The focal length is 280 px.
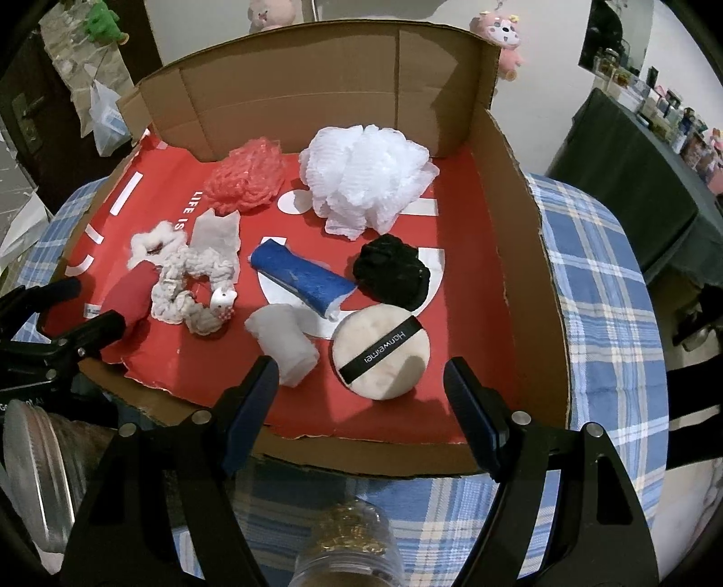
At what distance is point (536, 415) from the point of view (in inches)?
3.68

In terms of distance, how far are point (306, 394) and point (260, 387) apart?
2.57 inches

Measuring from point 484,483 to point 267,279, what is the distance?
0.628 ft

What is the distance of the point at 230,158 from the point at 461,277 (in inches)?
7.81

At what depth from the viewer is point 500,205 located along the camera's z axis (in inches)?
6.13

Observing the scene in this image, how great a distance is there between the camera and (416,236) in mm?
205

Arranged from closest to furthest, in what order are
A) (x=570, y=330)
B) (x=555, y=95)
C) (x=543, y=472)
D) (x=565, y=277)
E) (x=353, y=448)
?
1. (x=543, y=472)
2. (x=353, y=448)
3. (x=570, y=330)
4. (x=565, y=277)
5. (x=555, y=95)

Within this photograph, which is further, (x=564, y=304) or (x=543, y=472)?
(x=564, y=304)

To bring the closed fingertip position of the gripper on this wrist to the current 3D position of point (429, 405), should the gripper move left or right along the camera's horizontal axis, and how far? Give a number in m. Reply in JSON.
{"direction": "right", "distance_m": 0.039}

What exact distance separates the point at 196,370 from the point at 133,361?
0.194 feet

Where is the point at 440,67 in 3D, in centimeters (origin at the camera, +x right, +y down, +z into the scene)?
(6.7, -18.1, 16.8)

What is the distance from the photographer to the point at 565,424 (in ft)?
0.236

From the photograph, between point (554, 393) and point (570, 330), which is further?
point (570, 330)

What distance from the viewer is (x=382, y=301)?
168 millimetres

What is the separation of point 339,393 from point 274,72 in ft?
0.858

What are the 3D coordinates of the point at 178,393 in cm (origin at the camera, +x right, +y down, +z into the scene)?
(-11.4, 6.7, 14.1)

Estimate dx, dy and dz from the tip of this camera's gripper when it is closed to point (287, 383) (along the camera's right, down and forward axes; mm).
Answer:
(-39, 14, 10)

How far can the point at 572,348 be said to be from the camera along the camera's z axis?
15.2 cm

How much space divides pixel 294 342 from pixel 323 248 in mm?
81

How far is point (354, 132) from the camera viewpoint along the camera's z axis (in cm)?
17.2

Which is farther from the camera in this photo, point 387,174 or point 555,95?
point 555,95

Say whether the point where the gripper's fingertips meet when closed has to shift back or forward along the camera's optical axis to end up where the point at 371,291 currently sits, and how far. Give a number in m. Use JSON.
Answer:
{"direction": "forward", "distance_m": 0.042}

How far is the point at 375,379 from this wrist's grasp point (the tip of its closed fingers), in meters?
0.018

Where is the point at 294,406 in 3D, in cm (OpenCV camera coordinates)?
(-3.6, 6.6, 14.3)

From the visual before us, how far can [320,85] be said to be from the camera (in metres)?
0.198

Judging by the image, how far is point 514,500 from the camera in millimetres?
40

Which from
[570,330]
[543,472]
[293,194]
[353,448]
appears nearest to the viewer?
[543,472]
